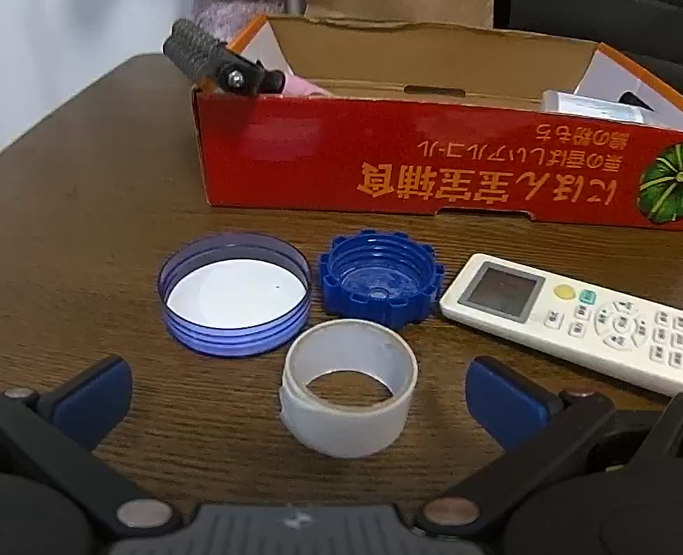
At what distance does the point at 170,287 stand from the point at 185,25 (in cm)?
13.8

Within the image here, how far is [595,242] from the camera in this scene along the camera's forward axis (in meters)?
0.280

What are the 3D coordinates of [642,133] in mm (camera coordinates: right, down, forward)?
(169, -76, 249)

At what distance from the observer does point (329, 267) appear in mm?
218

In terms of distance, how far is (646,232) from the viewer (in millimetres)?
290

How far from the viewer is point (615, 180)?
27.0 centimetres

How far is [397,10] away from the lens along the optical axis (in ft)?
1.582

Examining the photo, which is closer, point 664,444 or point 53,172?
point 664,444

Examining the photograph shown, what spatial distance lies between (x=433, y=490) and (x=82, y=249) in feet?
0.692

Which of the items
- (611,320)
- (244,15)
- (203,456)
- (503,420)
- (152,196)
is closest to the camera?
(503,420)

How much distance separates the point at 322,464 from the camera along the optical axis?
6.66 inches

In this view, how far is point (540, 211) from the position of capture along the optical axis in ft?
0.941

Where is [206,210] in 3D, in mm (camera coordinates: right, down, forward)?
(-77, -38, 289)

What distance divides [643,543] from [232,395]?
0.525 feet

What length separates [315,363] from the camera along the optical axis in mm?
192

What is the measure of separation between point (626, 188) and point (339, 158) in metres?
0.170

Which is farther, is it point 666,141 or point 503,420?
point 666,141
